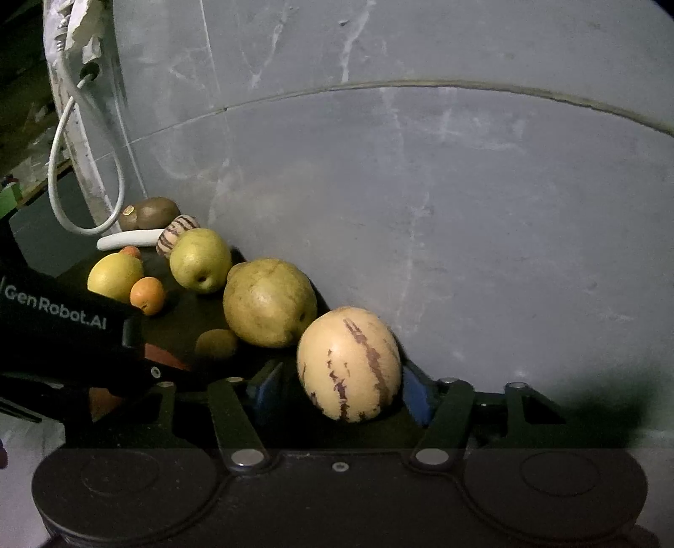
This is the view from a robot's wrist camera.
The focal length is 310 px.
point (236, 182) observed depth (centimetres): 20
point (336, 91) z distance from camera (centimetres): 10
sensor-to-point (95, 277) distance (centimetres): 22
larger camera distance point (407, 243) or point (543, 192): point (407, 243)
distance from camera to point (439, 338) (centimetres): 13
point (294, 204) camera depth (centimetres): 16
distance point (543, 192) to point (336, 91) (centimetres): 8
